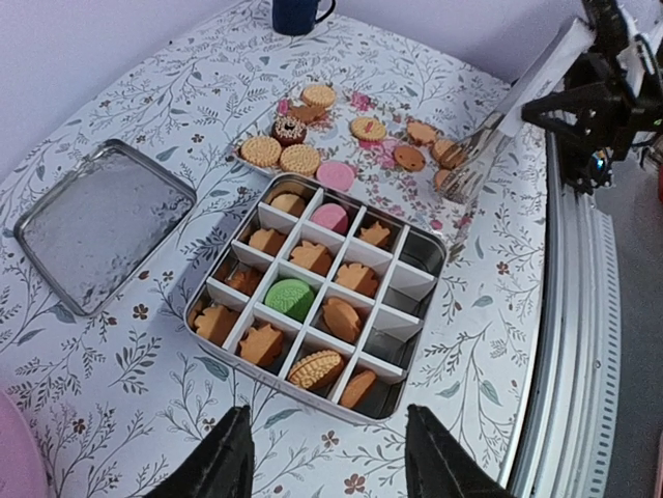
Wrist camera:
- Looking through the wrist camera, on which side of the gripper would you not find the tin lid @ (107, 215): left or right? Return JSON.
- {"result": "right"}
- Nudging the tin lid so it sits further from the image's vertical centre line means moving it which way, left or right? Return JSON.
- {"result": "left"}
